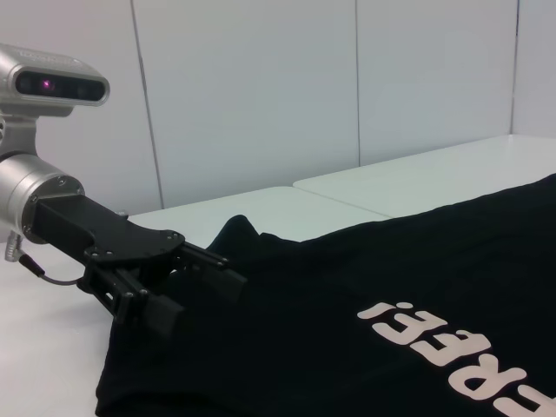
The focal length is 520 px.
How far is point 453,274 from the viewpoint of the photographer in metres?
0.501

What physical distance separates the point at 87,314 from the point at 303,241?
0.247 metres

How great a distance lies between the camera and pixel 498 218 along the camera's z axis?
0.648 metres

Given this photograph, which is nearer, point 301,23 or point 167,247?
point 167,247

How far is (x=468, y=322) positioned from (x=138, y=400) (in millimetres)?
250

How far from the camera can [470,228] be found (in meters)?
0.621

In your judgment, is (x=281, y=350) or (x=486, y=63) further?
(x=486, y=63)

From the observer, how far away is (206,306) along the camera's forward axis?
0.460 m

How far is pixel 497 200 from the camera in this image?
2.367 feet

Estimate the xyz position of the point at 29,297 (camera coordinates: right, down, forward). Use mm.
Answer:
(-252, 87, 529)

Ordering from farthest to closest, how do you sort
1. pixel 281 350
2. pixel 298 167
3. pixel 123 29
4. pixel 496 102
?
pixel 496 102, pixel 298 167, pixel 123 29, pixel 281 350

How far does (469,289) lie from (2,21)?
26.90 inches

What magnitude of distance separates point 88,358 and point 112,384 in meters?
0.060

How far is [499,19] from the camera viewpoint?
109.0cm

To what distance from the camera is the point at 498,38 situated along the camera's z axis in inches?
43.36

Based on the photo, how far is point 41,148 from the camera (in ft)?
2.550

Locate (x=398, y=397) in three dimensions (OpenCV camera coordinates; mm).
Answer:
(71, 117, 330)

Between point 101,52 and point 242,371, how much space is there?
0.589 m

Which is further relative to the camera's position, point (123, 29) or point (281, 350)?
point (123, 29)

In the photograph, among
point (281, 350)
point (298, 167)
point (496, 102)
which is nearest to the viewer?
point (281, 350)

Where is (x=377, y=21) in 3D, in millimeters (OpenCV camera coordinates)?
(173, -346, 972)

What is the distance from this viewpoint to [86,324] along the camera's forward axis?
1.519ft

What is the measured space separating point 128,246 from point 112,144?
1.596 feet
